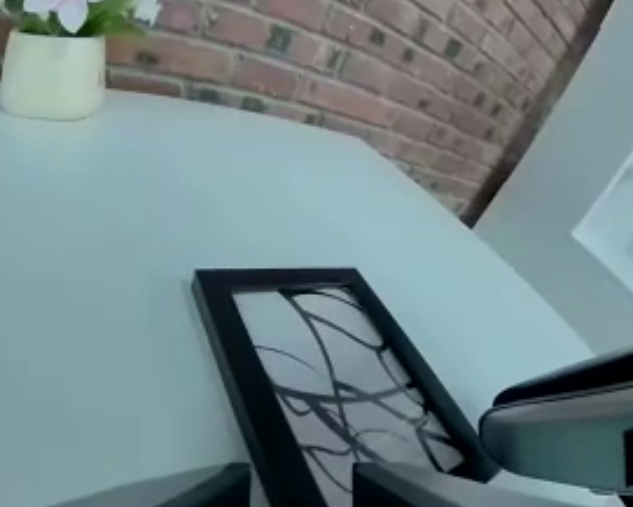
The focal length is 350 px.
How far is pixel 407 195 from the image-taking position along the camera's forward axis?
47.1 centimetres

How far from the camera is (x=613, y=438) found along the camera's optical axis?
76 millimetres

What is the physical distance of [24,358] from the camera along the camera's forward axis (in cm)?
11.2

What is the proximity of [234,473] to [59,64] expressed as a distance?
351mm

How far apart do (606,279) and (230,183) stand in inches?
35.76

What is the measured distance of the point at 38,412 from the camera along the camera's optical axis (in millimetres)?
100

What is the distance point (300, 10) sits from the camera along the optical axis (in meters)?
0.477

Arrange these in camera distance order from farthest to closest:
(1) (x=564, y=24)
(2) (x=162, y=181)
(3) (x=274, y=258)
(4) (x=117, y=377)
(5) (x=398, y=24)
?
(1) (x=564, y=24)
(5) (x=398, y=24)
(2) (x=162, y=181)
(3) (x=274, y=258)
(4) (x=117, y=377)

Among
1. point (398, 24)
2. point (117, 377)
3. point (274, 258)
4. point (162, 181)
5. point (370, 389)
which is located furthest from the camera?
point (398, 24)

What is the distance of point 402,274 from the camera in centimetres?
28.6

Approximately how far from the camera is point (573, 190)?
0.807 meters

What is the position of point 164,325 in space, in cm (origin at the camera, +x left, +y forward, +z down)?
(7.2, 15.6, 3.4)

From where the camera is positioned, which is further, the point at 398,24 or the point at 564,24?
the point at 564,24

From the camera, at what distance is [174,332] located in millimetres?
155

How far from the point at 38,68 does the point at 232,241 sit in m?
0.246

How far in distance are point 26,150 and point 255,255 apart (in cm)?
20.4

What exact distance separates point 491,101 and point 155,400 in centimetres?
95.5

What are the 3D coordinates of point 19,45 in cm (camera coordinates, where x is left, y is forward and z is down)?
(25.4, 23.1, -19.1)

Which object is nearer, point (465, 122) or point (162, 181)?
point (162, 181)

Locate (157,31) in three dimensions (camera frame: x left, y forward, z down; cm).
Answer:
(20.2, 40.3, -29.6)

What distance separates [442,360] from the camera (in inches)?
8.48

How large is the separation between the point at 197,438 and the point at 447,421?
12.0 centimetres

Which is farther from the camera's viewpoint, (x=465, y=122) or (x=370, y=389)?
(x=465, y=122)
